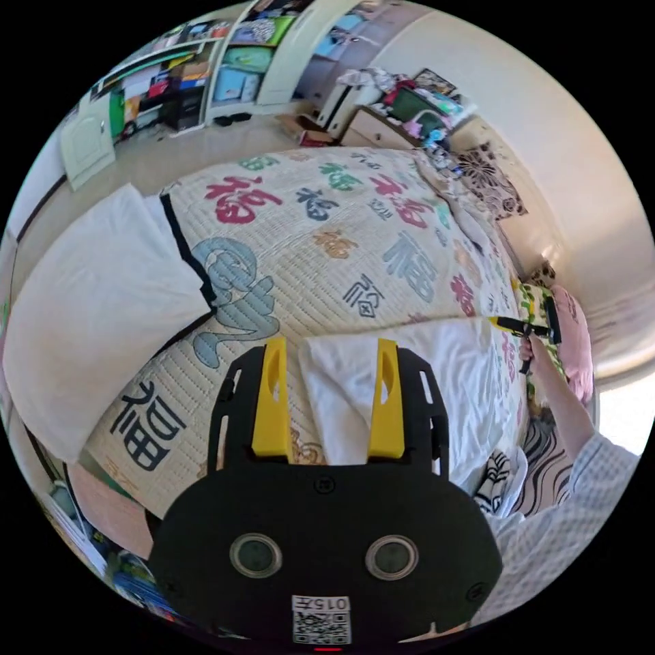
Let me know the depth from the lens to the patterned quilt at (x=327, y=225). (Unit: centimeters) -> About 28.2 cm.
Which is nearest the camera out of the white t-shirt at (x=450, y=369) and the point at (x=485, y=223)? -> The white t-shirt at (x=450, y=369).
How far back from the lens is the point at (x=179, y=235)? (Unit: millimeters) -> About 142 mm.
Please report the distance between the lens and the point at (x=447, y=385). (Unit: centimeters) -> About 30.0 cm.
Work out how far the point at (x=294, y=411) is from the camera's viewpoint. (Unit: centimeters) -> About 19.7 cm.
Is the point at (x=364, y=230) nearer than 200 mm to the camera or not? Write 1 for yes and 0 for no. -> 0
